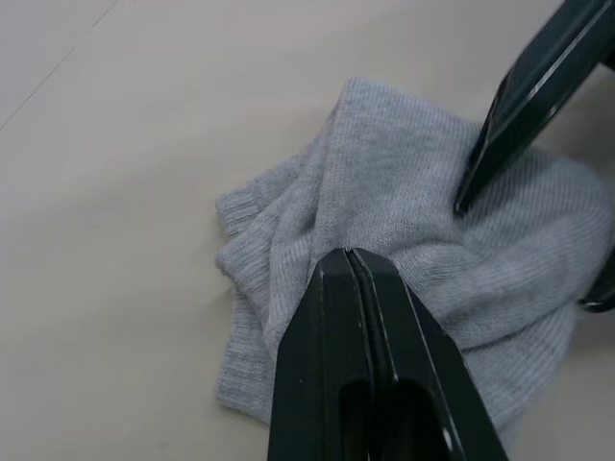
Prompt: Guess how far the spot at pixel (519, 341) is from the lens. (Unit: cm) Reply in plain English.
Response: Looking through the camera, the spot at pixel (519, 341) is about 8.5 centimeters away.

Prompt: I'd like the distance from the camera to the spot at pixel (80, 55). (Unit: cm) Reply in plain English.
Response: The distance between the lens and the spot at pixel (80, 55) is 20.3 centimeters.

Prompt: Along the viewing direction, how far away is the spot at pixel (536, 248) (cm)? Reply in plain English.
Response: The distance between the lens and the spot at pixel (536, 248) is 9.1 centimeters.

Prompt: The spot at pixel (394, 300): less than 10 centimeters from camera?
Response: Yes

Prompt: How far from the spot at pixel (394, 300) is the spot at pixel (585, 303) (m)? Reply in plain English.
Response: Between the spot at pixel (585, 303) and the spot at pixel (394, 300), the distance is 0.052 meters.

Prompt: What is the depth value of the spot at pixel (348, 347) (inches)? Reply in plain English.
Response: The z-distance from the camera to the spot at pixel (348, 347) is 2.4 inches.

